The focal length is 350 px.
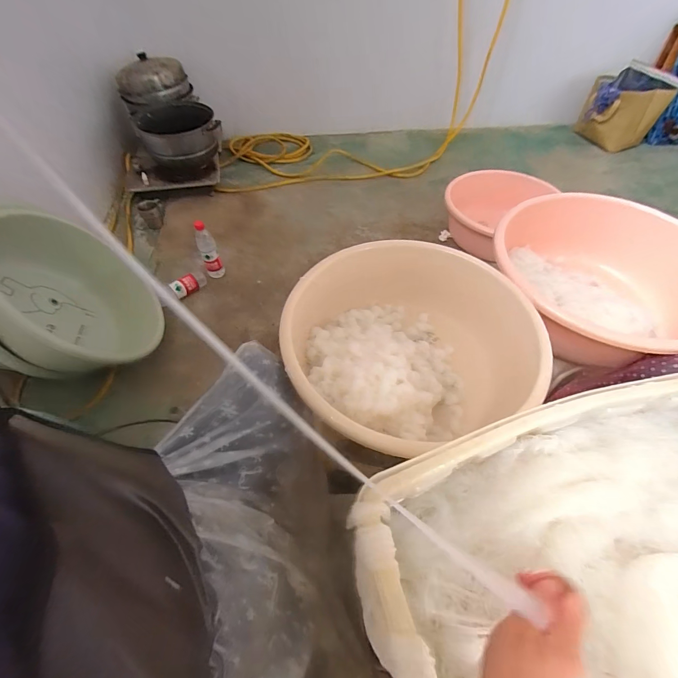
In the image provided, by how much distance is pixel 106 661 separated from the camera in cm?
18.6

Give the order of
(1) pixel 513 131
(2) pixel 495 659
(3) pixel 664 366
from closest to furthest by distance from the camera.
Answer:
(2) pixel 495 659, (3) pixel 664 366, (1) pixel 513 131

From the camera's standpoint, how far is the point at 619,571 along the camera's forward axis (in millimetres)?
434

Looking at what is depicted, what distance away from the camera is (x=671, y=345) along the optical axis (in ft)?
2.015

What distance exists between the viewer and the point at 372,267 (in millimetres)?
788

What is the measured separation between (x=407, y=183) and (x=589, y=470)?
60.44 inches

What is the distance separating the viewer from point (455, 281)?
2.519 ft

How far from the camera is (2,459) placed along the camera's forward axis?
226mm

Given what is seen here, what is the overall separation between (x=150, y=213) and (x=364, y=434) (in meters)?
1.453

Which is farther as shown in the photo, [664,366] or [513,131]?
[513,131]

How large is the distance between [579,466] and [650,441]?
0.451 ft

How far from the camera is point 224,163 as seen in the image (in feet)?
6.104

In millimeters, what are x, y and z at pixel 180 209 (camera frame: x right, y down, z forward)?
(-733, -596, 1617)

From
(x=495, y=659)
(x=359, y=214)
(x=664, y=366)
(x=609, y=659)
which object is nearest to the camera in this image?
(x=495, y=659)

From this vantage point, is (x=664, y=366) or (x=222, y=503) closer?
(x=222, y=503)

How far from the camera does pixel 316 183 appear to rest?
1755 millimetres

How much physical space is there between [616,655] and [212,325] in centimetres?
118.3

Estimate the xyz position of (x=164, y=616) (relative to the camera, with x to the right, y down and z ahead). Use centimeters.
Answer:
(-11.6, 18.5, 23.4)

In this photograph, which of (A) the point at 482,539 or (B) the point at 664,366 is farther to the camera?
(B) the point at 664,366

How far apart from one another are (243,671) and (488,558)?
12.32 inches

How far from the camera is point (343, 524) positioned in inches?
31.52

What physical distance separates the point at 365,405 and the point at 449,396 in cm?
23.6

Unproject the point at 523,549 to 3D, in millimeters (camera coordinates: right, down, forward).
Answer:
(239, 274, 456)
